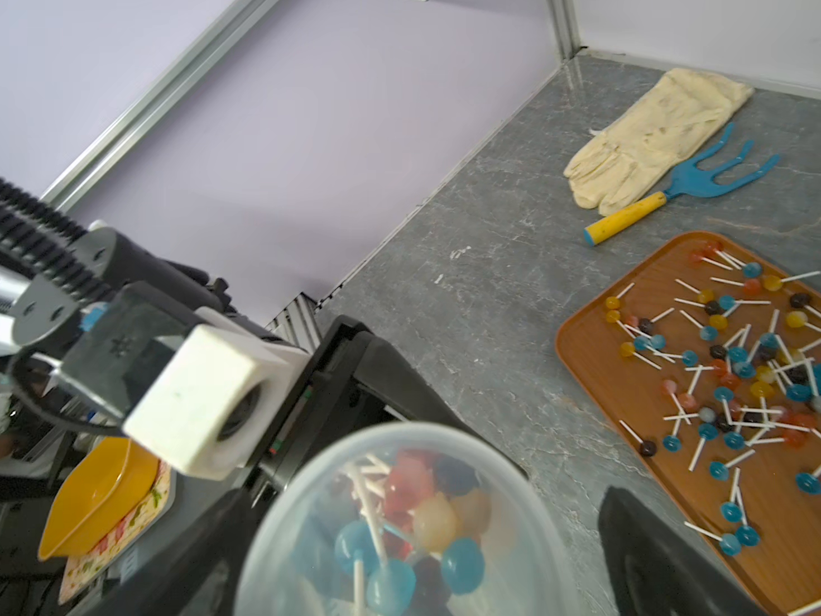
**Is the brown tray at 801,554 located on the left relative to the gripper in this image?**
No.

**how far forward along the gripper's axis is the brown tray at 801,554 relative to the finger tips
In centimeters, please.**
12

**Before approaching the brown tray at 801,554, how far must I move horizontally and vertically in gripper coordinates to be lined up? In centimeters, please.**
29 right, 21 down

